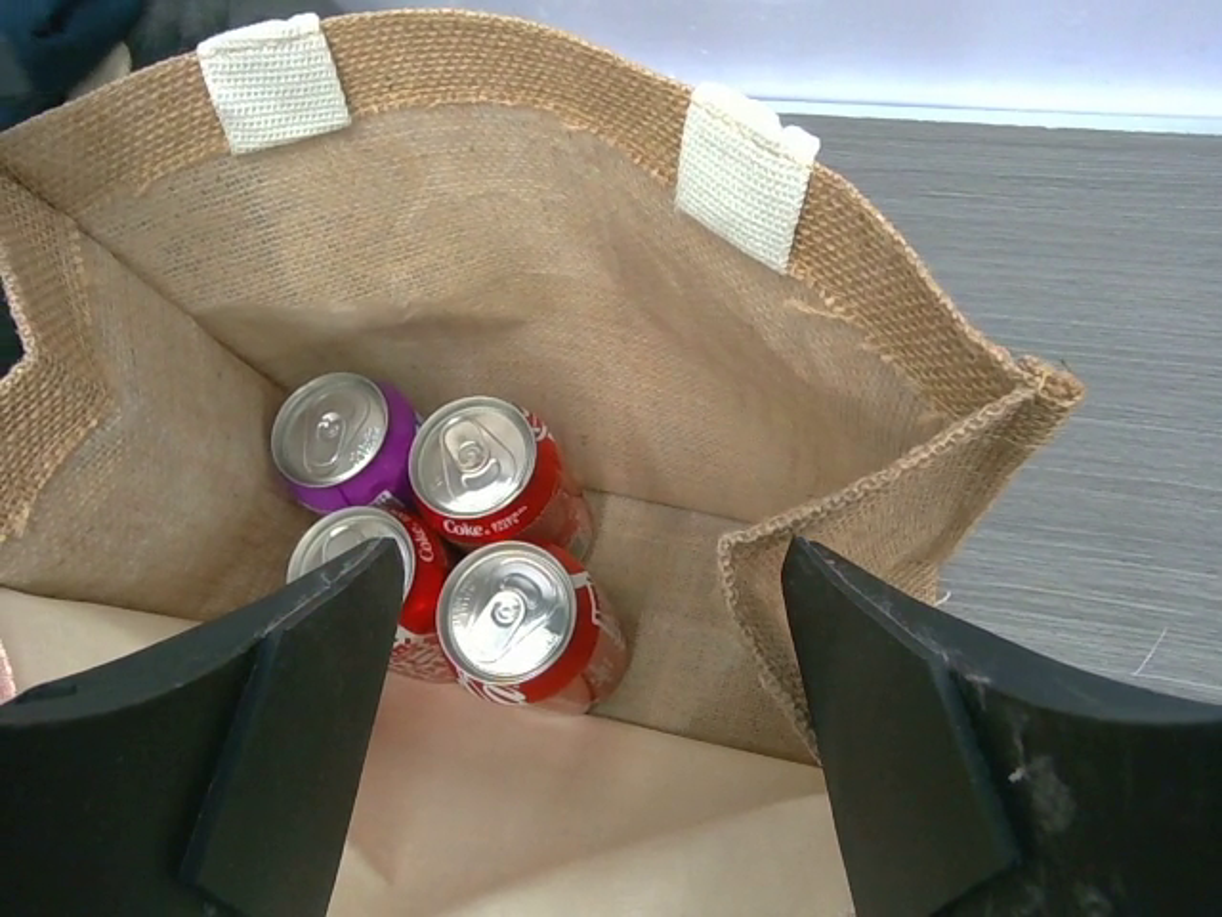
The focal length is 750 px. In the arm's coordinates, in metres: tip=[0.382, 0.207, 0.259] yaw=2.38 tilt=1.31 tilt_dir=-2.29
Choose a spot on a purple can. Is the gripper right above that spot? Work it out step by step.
Purple can: at (346, 428)
Where the gripper would land: (676, 708)
Error right in the picture ≈ -0.128 m
Error up in the picture ≈ 0.102 m
Picture right, in the arm's axes = (cos(yaw), sin(yaw)) = (cos(2.38), sin(2.38)) = (-0.724, 0.690)
Picture up, in the arm's axes = (-sin(yaw), cos(yaw)) = (-0.690, -0.724)
Move = error right × picture right + error up × picture up = -0.128 × (-0.724, 0.690) + 0.102 × (-0.690, -0.724) = (0.022, -0.162) m
New position = tip + move = (0.382, 0.207) + (0.022, -0.162) = (0.404, 0.045) m
Distance to move = √(0.022² + (-0.162)²) = 0.163 m
Lined up (within 0.02 m)? 0.163 ≥ 0.02, so no
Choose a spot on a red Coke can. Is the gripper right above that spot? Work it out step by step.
Red Coke can: at (485, 467)
Where the gripper would land: (676, 708)
Error right in the picture ≈ -0.065 m
Error up in the picture ≈ 0.081 m
Picture right, in the arm's axes = (cos(yaw), sin(yaw)) = (cos(2.38), sin(2.38)) = (-0.724, 0.690)
Picture up, in the arm's axes = (-sin(yaw), cos(yaw)) = (-0.690, -0.724)
Move = error right × picture right + error up × picture up = -0.065 × (-0.724, 0.690) + 0.081 × (-0.690, -0.724) = (-0.009, -0.103) m
New position = tip + move = (0.382, 0.207) + (-0.009, -0.103) = (0.373, 0.104) m
Distance to move = √((-0.009)² + (-0.103)²) = 0.103 m
Lined up (within 0.02 m)? 0.103 ≥ 0.02, so no
